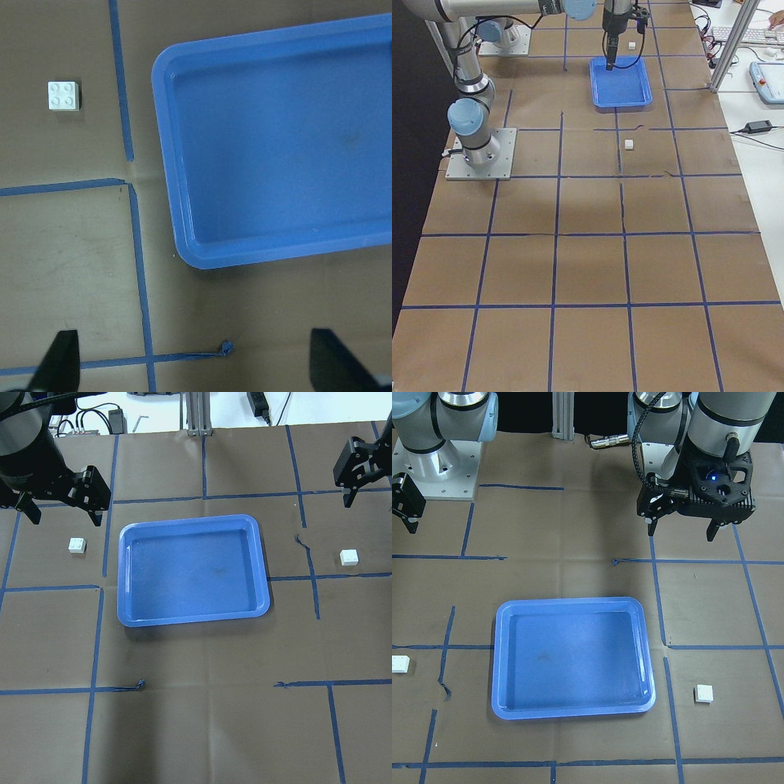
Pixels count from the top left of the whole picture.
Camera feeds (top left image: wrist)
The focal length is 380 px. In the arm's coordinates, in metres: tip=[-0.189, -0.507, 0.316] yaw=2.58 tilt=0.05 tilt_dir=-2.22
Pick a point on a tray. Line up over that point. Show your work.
Tray: at (163, 131)
Where the gripper would land: (178, 229)
Error right in the picture ≈ -0.016 m
Error up in the picture ≈ 0.117 m
Picture right, in the arm's axes = (cos(yaw), sin(yaw)) = (cos(2.58), sin(2.58)) = (-0.846, 0.533)
Picture up, in the arm's axes = (-sin(yaw), cos(yaw)) = (-0.533, -0.846)
Move = error right × picture right + error up × picture up = -0.016 × (-0.846, 0.533) + 0.117 × (-0.533, -0.846) = (-0.049, -0.108) m
New position = tip + move = (-0.189, -0.507) + (-0.049, -0.108) = (-0.238, -0.615) m
Length of the move = √((-0.049)² + (-0.108)²) = 0.119 m
Lined up to begin with (within 0.02 m)? 0.119 ≥ 0.02, so no
